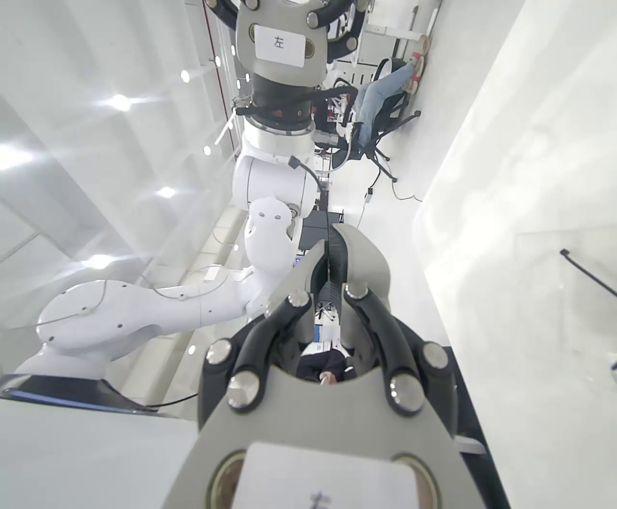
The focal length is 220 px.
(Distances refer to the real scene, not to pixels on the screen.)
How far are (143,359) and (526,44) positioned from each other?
17.401 ft

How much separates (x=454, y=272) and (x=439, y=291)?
0.147ft

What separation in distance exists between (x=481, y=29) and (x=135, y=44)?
4.973 meters

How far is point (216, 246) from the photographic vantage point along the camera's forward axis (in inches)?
224.30

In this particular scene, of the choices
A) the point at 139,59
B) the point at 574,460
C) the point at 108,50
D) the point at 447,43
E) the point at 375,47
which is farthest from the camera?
the point at 139,59

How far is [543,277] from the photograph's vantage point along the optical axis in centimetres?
18.8

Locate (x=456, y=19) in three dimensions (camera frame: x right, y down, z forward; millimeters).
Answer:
(932, -1570, 1543)

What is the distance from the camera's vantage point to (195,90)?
15.568ft

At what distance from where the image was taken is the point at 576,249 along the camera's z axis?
0.545ft

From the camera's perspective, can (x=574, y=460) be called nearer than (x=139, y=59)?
Yes

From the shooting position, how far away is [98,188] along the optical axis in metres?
3.450

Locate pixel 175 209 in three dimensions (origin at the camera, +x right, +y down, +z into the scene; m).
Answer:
(-3.517, -0.655, 4.984)

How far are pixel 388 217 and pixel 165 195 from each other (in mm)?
4796

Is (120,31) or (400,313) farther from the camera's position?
(120,31)

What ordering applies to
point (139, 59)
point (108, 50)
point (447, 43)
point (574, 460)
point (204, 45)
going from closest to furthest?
point (574, 460) → point (447, 43) → point (108, 50) → point (139, 59) → point (204, 45)

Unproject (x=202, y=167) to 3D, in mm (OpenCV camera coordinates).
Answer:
(-3292, -1882, 5675)

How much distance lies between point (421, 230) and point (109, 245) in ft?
17.498

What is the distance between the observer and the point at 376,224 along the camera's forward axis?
291.7 centimetres

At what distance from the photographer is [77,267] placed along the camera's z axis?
353.3 centimetres

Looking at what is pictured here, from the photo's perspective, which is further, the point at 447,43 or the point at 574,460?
the point at 447,43

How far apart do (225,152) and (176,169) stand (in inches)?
73.54

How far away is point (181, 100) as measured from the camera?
4.485m

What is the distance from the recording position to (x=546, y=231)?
7.44 inches
